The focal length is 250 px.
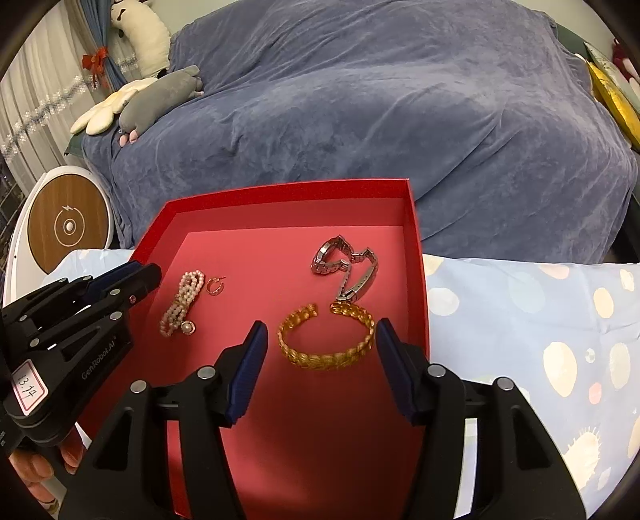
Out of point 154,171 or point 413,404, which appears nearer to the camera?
point 413,404

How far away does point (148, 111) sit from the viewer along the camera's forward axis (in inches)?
26.84

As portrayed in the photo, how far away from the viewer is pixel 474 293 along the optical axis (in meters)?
0.155

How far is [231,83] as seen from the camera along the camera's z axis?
30.65 inches

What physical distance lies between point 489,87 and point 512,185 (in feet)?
1.010

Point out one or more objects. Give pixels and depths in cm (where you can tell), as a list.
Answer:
- gold chain bangle (326, 340)
- silver watch (346, 262): 18.4 cm
- small gold earring (216, 285): 20.5 cm
- pearl bracelet (178, 306)
- light blue spotted cloth (520, 320): 13.5 cm
- red tray (418, 256): 13.0 cm

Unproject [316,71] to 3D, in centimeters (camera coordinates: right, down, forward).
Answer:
(-1.2, -62.1, 63.9)

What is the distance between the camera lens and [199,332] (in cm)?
17.9

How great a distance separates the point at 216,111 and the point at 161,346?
701 millimetres

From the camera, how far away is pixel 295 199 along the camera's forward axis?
0.203m

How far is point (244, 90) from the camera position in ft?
2.282

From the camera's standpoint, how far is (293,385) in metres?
0.145

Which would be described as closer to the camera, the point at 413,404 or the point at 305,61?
the point at 413,404

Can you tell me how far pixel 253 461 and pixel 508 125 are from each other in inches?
28.67

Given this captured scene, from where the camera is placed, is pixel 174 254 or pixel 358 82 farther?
pixel 358 82

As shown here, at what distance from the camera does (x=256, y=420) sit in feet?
0.434

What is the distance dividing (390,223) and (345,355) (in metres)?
0.118

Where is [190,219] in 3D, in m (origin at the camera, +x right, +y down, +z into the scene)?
(-0.142, -0.044, 0.241)
